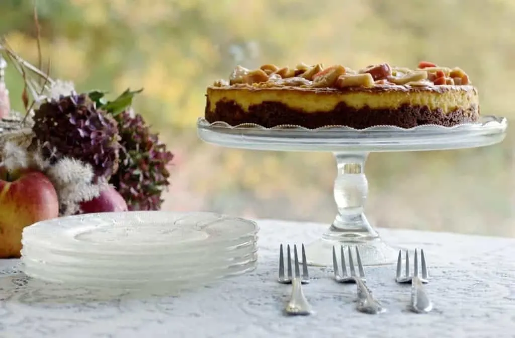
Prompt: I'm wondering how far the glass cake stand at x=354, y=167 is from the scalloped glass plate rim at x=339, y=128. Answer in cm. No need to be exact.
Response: 13

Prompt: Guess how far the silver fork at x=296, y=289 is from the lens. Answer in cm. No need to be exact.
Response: 95

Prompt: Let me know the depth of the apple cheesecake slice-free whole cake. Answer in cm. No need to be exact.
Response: 108

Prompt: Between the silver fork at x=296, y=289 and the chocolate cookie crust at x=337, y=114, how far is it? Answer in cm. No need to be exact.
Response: 20

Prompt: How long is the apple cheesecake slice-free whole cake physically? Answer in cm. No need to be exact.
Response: 26

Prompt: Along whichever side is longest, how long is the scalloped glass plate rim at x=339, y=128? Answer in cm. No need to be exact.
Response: 29

